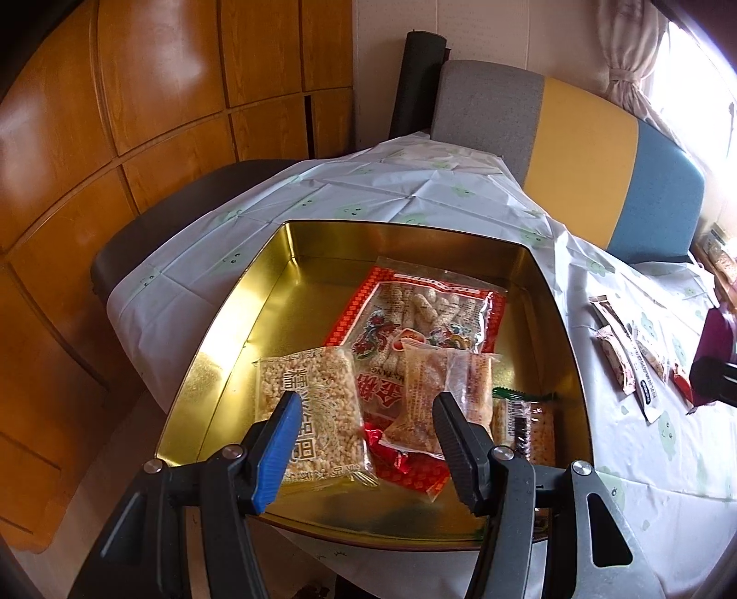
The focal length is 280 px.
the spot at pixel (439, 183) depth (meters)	0.477
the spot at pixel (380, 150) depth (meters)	0.664
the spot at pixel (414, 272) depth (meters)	0.287
